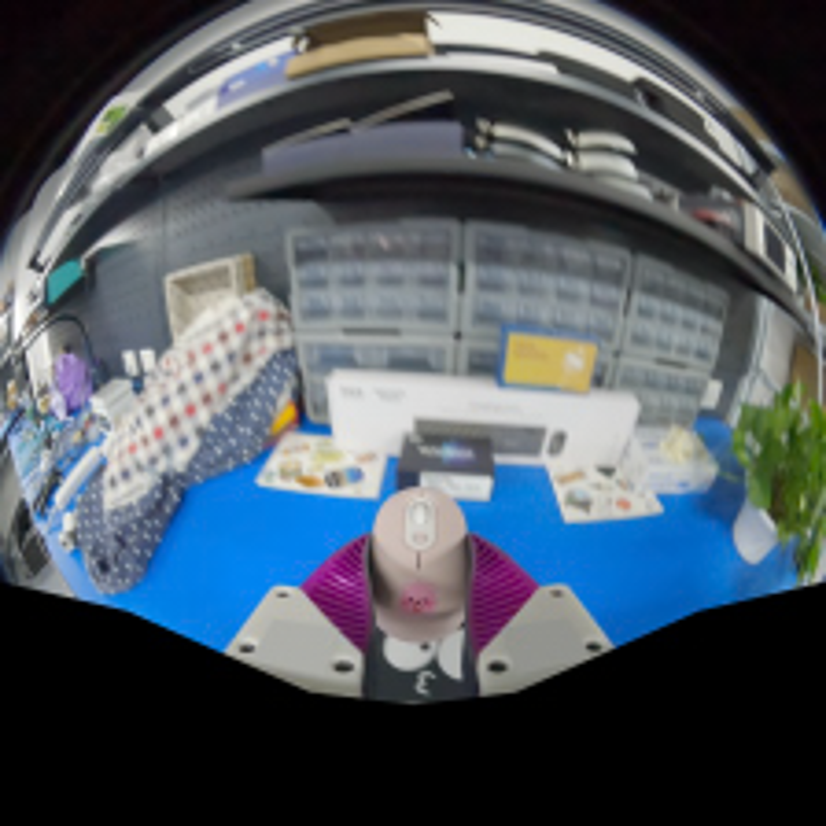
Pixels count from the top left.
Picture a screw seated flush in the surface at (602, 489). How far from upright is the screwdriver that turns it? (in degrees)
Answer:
0
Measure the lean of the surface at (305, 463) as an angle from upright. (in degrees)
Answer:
89
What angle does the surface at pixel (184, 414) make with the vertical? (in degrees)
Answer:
15
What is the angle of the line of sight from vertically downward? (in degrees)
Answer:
59
